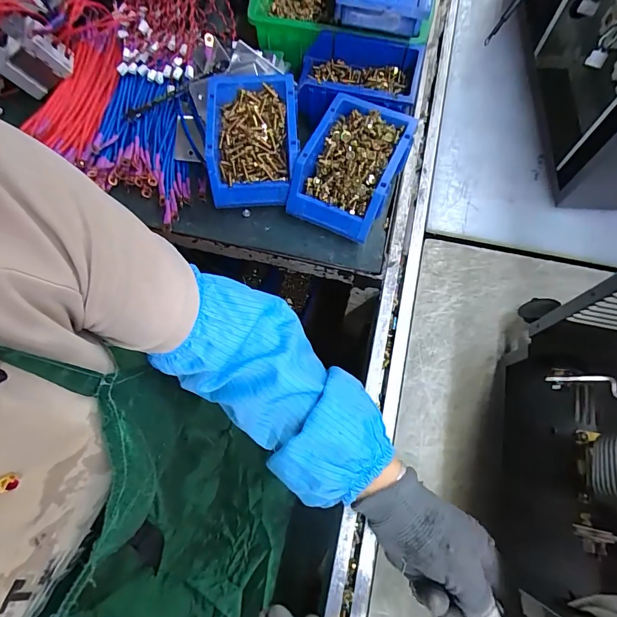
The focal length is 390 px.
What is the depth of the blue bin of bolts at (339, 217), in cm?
48.0
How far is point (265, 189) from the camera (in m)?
0.458
